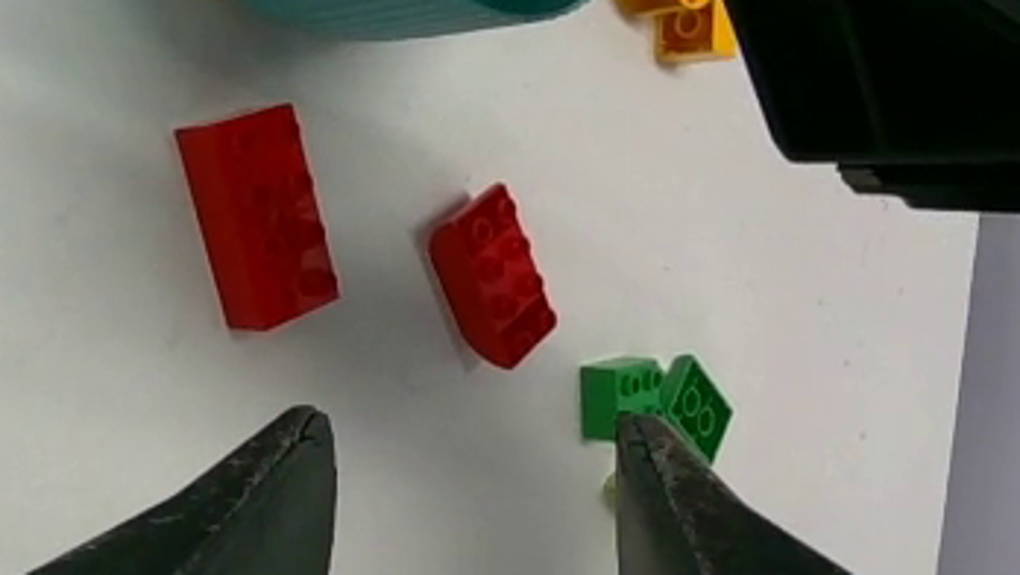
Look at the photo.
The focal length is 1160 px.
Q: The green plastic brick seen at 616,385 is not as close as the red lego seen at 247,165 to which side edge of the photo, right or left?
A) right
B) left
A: B) left
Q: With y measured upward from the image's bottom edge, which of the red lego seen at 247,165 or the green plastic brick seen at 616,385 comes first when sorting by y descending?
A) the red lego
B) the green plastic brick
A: A) the red lego
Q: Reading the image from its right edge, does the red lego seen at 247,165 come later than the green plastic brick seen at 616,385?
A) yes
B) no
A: A) yes
